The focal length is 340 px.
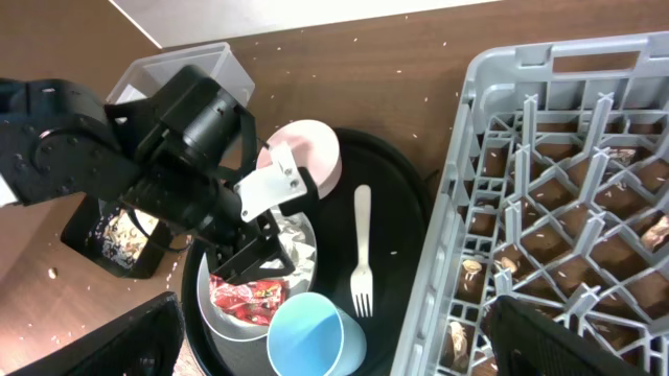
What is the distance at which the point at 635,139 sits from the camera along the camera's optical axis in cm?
32.2

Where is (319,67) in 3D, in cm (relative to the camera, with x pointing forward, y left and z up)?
(61.7, 2.2, 21.9)

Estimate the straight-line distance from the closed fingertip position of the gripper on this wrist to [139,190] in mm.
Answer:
221

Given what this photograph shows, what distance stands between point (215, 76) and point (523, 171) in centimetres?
48.1

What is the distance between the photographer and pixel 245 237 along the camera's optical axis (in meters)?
0.327

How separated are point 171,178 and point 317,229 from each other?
21.5 cm

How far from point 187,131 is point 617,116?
0.405 metres

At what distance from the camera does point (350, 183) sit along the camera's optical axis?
1.503 ft

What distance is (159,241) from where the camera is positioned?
551 millimetres

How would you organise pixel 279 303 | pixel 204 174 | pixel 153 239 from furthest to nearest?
pixel 153 239 → pixel 279 303 → pixel 204 174

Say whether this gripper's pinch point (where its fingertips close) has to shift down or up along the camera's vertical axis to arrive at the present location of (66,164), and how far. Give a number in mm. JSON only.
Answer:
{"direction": "up", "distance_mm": 50}

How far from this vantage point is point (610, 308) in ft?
0.912

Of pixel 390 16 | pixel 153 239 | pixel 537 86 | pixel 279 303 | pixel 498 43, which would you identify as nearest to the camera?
pixel 537 86

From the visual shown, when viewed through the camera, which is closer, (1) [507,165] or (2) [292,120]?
(1) [507,165]

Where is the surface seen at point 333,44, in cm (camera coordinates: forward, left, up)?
(63.0, -0.4, 26.7)

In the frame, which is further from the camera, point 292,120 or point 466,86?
point 292,120

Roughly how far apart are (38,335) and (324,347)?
1.911 ft

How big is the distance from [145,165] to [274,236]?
0.133 meters

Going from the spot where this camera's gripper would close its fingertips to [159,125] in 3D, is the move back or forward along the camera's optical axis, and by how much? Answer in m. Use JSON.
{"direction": "forward", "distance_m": 0.150}

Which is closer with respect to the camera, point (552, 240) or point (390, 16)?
point (552, 240)

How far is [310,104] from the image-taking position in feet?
1.893

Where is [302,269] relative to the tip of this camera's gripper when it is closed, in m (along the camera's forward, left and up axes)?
(0.320, 0.035, -0.066)

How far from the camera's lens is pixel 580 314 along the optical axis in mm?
268

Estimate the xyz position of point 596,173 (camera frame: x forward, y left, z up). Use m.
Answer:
(0.273, -0.215, 0.011)

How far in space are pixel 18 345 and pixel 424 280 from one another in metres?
0.769

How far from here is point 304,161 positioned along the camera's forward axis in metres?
0.470

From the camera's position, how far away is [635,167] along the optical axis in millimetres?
307
